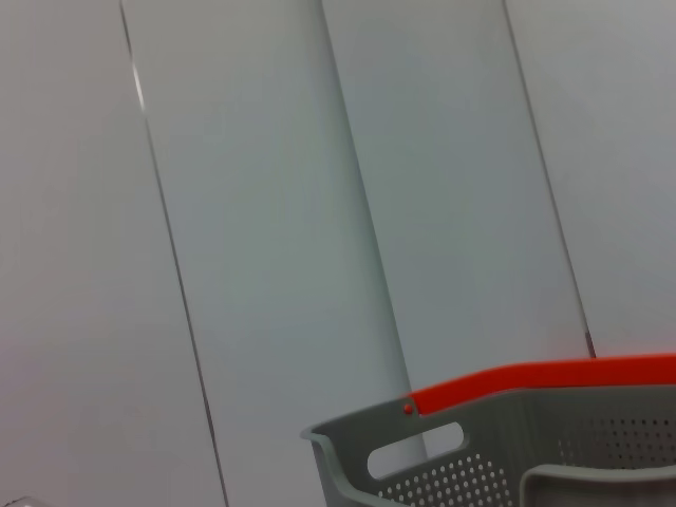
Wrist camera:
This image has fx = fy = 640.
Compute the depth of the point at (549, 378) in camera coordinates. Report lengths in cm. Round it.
61 centimeters.
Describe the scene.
A grey plastic basket with a red-orange handle sits at the lower right, with small round holes in its side. Behind it are large, pale panels separated by thin dark seams, which look tilted in this view.
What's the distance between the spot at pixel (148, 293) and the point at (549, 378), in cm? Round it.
51 centimeters.
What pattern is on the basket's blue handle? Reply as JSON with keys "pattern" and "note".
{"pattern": null, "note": "The basket's handle is red-orange, not blue, and it looks plain."}
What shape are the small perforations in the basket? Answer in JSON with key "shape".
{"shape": "round"}
